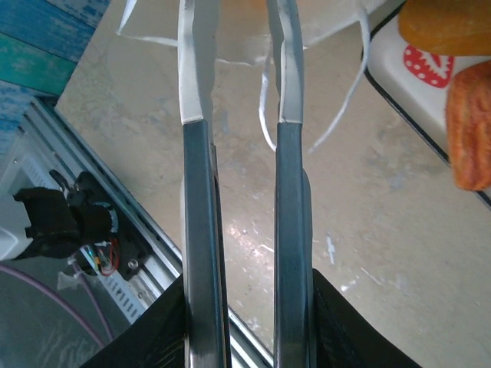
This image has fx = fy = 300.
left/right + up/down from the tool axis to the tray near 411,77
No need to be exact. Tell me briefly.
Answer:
Slide 7 inches to the right and 1 inch up.
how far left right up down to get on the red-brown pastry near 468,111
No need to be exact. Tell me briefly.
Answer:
8 inches to the right and 0 inches up, roughly.
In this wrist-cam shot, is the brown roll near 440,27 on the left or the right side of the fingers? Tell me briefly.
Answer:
Hmm, right.
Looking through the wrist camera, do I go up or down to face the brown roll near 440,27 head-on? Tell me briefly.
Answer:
Camera frame says up.
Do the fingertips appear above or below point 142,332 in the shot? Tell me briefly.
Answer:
The fingertips appear above point 142,332 in the shot.
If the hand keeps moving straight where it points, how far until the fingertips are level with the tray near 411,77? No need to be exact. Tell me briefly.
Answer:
10 inches from the fingertips.
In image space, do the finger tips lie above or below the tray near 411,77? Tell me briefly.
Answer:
In the picture, the finger tips are below the tray near 411,77.
